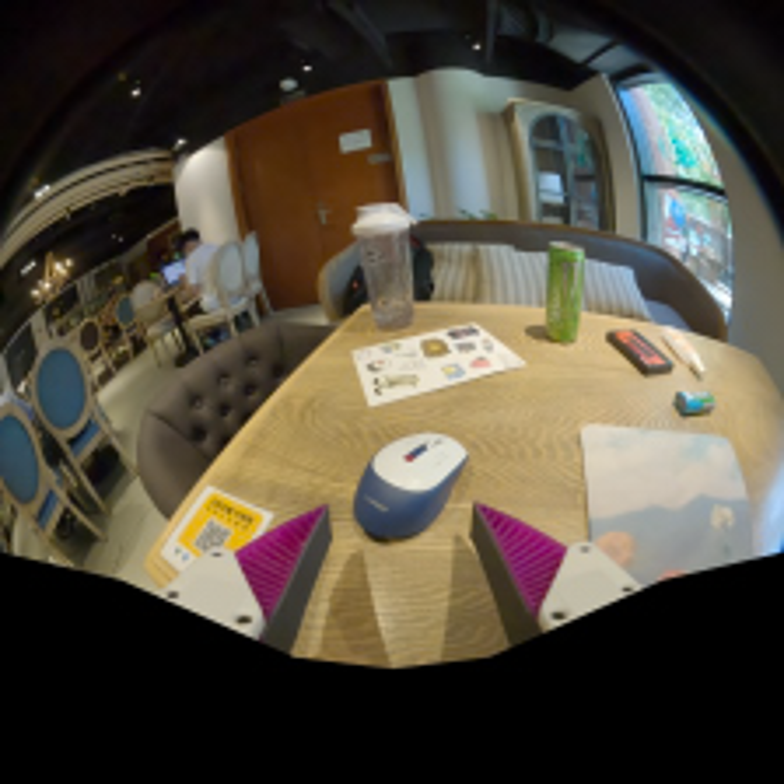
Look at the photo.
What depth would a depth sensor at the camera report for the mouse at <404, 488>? 21.9 cm
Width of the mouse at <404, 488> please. 6.6 cm
